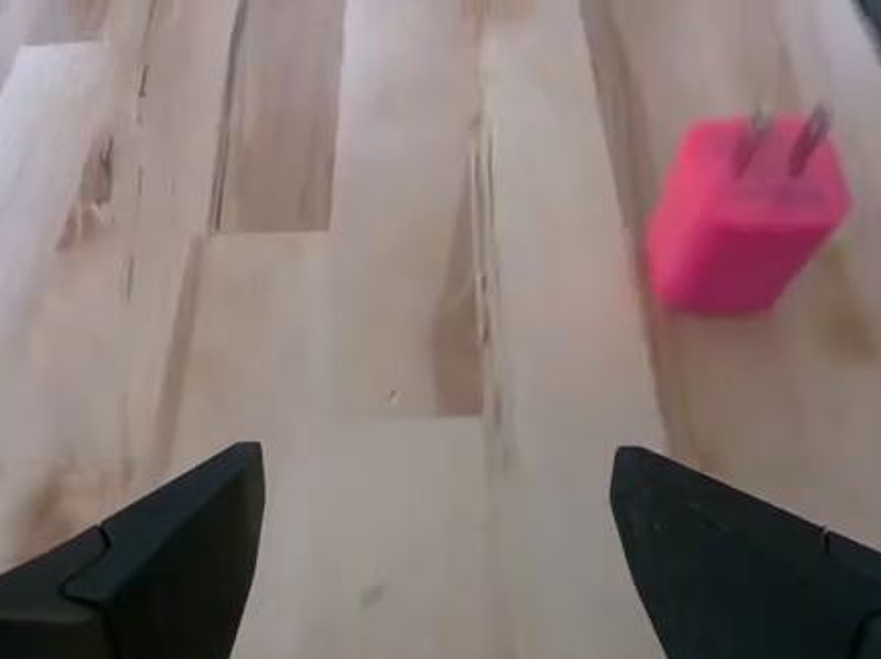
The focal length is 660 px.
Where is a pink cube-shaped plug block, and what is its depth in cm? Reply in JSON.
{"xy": [741, 204], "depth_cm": 14.8}
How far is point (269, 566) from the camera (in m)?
0.158
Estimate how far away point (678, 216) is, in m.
0.164
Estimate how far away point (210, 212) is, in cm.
21.3
